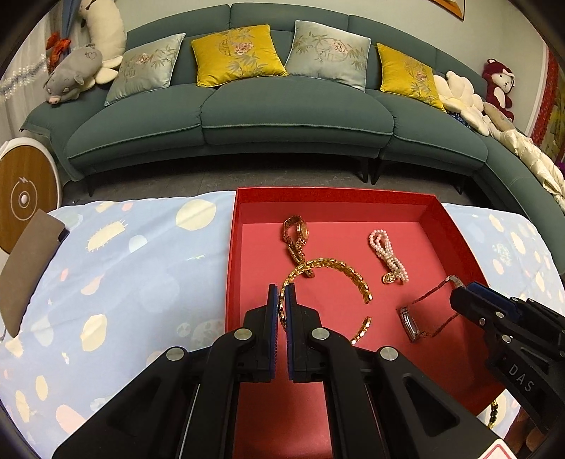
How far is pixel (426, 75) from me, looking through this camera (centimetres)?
roughly 79.6 cm

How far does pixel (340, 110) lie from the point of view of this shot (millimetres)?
roughly 649 mm

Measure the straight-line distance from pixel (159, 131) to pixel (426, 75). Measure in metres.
roughly 1.402 m

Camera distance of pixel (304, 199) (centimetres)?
roughly 21.8 cm

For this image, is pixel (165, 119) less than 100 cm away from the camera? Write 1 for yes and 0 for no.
1

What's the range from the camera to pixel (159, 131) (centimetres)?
roughly 60.2 cm

